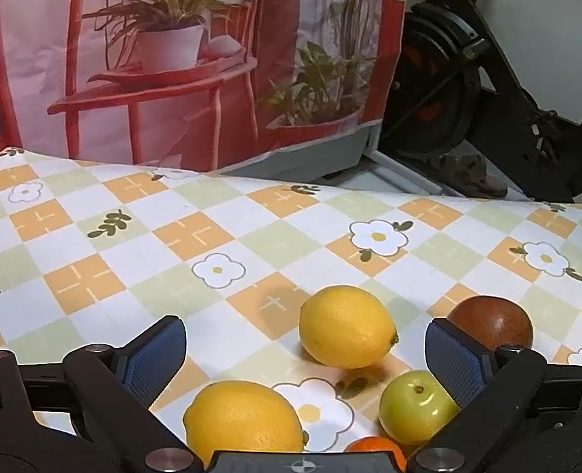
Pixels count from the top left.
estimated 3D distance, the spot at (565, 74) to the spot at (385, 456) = 151.5 cm
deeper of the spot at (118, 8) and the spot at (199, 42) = the spot at (199, 42)
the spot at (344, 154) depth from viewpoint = 137.5 cm
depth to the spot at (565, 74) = 119.7 cm
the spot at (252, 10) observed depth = 89.0 cm
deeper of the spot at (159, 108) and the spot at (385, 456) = the spot at (159, 108)
